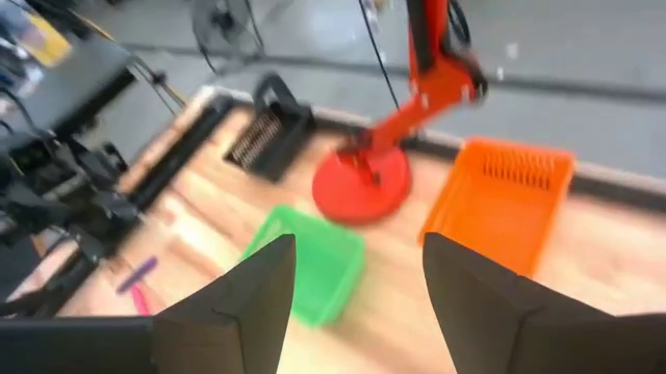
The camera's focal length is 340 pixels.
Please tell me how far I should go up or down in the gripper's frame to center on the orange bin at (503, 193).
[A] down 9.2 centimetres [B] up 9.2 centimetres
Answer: [A]
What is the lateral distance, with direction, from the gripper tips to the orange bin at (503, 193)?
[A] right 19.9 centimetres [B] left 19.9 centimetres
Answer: [A]
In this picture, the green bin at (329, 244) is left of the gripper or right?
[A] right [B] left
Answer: [B]
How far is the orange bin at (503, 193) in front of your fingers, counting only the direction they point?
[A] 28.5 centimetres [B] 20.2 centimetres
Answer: [A]
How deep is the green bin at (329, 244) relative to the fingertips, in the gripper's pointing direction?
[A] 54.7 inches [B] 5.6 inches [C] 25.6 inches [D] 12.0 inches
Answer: [D]
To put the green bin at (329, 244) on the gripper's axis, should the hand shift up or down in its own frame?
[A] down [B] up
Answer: [A]
